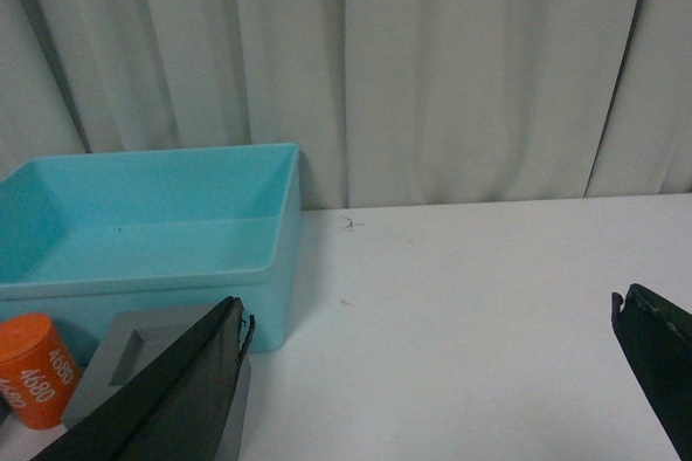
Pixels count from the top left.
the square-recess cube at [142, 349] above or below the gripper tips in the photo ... below
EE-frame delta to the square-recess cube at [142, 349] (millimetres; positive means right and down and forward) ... [-179, +197, +160]
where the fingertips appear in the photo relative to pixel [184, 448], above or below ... above
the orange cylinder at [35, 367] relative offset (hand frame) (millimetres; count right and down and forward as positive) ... [-252, +202, +148]
